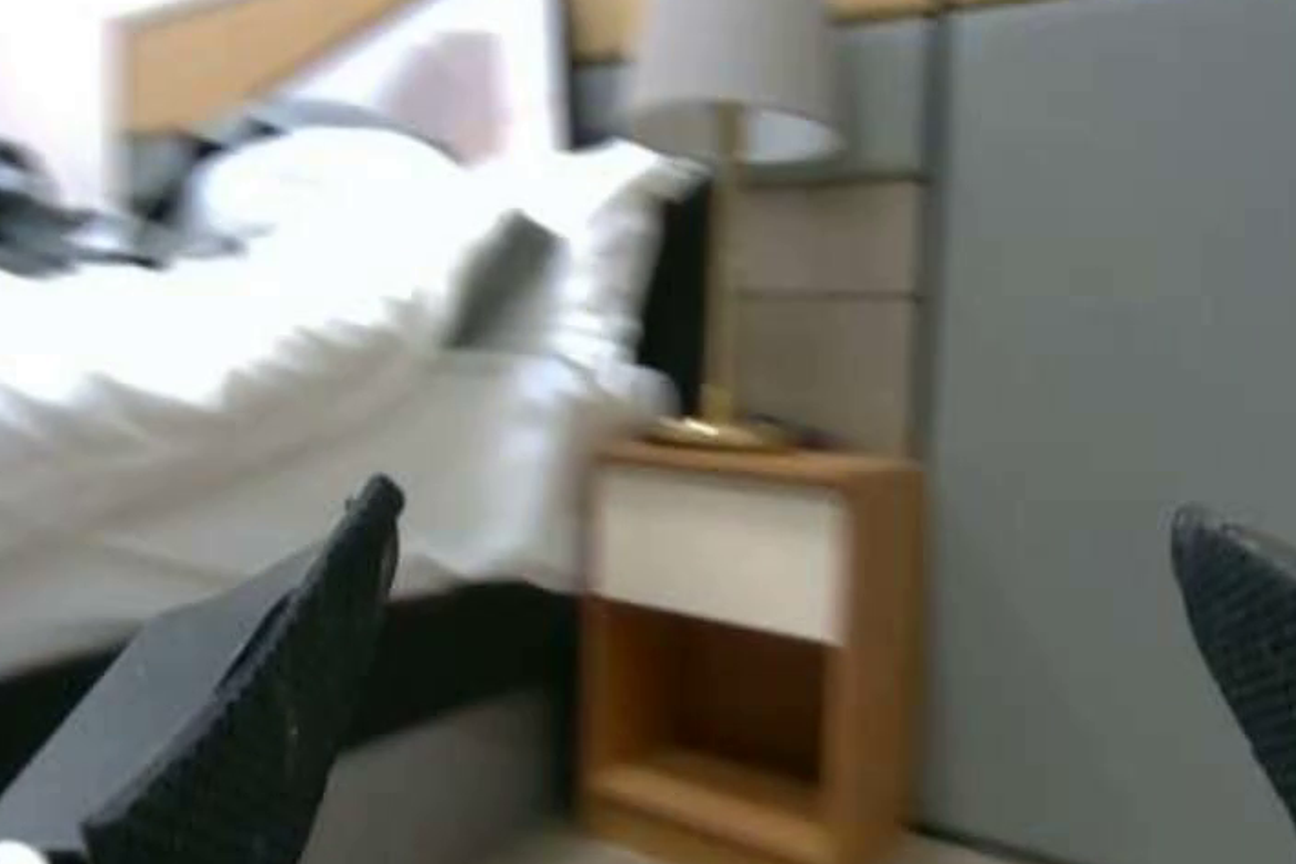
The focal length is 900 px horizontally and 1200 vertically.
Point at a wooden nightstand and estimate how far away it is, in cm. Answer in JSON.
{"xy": [752, 605], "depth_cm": 111.8}
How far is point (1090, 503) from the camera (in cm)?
120.2
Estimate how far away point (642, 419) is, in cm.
132.1
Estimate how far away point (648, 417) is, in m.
1.337
